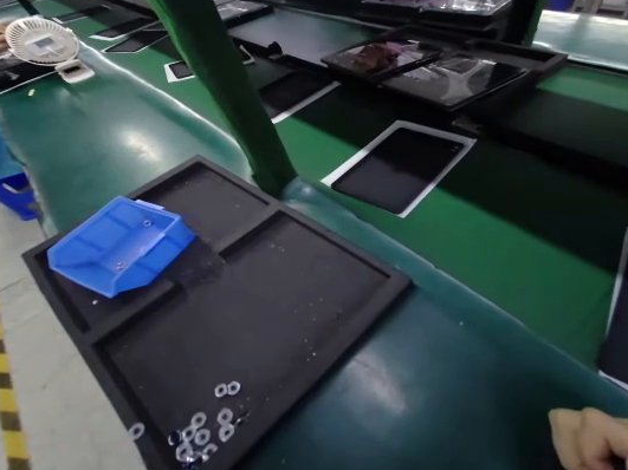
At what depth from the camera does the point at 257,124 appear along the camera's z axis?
1.390 feet

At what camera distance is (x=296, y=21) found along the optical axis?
1.046 metres

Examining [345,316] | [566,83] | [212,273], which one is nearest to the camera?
[345,316]

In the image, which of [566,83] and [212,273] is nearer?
[212,273]

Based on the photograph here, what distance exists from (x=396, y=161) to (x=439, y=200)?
4.43 inches

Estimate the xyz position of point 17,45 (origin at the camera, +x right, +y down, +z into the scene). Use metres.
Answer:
(-0.783, -0.652, 0.885)

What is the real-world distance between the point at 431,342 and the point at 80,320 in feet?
1.290

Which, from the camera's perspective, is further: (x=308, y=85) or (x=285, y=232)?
(x=308, y=85)

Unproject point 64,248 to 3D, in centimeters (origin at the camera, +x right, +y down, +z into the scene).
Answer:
(-32.3, 1.8, 52.6)

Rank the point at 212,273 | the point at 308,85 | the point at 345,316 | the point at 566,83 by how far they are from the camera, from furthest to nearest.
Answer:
1. the point at 308,85
2. the point at 566,83
3. the point at 212,273
4. the point at 345,316

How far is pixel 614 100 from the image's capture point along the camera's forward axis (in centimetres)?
53.4

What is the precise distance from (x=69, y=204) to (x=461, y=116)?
0.715m

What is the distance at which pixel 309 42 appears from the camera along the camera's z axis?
954 millimetres

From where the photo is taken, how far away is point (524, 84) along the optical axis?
1.978 feet

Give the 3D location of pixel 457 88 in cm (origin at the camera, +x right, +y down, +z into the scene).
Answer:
(26.1, -34.8, 59.2)

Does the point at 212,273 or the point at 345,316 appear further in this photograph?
the point at 212,273

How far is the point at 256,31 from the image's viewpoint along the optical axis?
1.084 meters

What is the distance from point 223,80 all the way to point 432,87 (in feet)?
1.421

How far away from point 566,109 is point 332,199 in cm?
44.9

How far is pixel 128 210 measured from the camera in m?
0.554

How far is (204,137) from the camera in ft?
2.297

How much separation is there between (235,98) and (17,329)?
1.572 metres

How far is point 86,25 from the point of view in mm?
1324
